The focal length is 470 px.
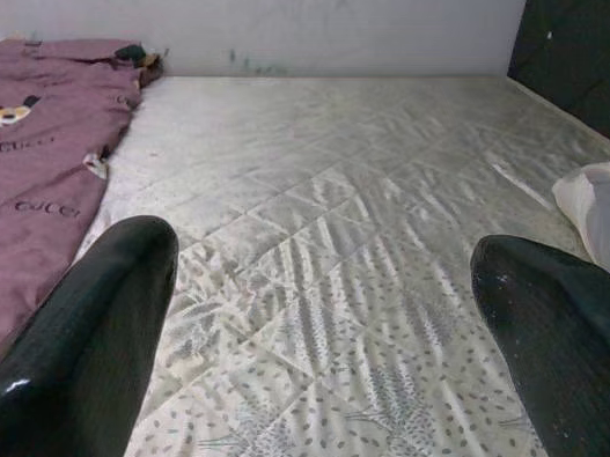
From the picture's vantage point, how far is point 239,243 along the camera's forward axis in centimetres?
71.0

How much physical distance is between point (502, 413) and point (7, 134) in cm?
96.7

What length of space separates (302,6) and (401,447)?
3.835 feet

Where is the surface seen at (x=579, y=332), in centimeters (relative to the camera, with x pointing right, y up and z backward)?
(4.0, -1.5, -7.0)

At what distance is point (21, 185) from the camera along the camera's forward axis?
76.5 centimetres

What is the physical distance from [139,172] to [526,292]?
863mm

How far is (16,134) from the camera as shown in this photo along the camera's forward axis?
912mm

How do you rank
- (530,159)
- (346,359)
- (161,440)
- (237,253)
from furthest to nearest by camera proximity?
(530,159)
(237,253)
(346,359)
(161,440)

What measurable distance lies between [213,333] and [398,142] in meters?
0.637

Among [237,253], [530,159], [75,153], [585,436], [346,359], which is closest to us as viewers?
[585,436]

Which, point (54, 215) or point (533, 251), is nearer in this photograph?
point (533, 251)

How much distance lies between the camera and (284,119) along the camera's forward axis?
3.617 feet

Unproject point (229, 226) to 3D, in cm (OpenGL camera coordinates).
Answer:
(-11.9, 0.4, -74.2)

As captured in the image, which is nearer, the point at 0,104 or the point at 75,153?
the point at 75,153

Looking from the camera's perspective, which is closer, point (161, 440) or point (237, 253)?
point (161, 440)

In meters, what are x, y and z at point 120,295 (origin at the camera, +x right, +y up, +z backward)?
(-0.029, -0.010, -0.073)

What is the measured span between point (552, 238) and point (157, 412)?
2.095 feet

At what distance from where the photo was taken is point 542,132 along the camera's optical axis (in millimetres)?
1111

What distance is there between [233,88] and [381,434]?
1.013 metres

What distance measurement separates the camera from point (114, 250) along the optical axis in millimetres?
81

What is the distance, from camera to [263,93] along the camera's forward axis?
123.4 centimetres

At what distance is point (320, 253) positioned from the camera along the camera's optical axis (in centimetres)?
69.7

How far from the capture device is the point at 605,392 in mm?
64
